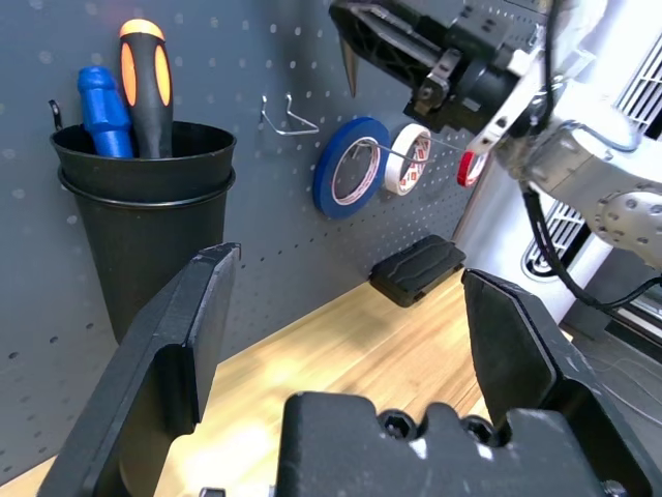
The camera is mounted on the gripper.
The black block located at [418, 266] or the orange-and-black handle located at [146, 84]: which one is nearer the camera?
orange-and-black handle
Quick one: depth of the blue tape roll located at [353, 169], in cm? A rough figure will do. Digits only.
44
Relative to the camera, is the blue handle located at [102, 110] nearer than the surface at [509, 58]? Return a boolean.
true
